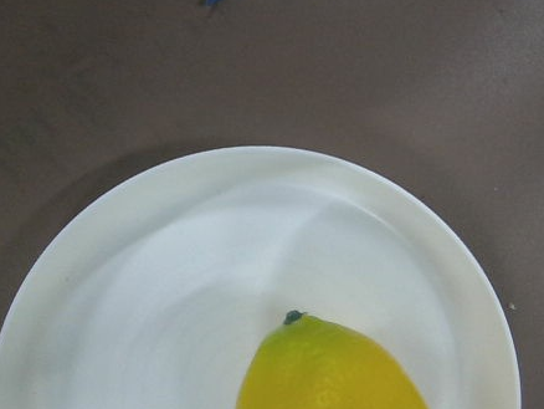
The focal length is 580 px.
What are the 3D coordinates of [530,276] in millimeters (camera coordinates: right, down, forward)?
(101, 28, 221)

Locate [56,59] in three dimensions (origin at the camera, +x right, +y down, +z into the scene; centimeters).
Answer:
(-8.1, -5.5, 21.8)

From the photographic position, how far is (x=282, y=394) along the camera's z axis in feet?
0.571

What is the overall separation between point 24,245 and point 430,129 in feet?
0.527

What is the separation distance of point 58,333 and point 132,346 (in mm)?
26

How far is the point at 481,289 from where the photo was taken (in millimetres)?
206

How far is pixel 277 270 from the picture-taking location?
21.8 cm

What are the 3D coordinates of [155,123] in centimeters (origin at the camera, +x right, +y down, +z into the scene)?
(-4.4, -3.1, 21.9)

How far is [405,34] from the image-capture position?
216 mm

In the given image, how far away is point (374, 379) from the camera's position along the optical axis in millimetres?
177

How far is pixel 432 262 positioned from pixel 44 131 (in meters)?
0.153

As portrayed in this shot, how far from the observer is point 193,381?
22.0 centimetres

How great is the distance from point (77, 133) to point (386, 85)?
0.389ft

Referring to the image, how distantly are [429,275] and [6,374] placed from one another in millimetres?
154

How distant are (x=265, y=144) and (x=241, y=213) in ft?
0.091

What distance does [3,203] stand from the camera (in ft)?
0.728

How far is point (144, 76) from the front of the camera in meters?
0.218

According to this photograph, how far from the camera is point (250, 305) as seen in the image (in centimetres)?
21.9
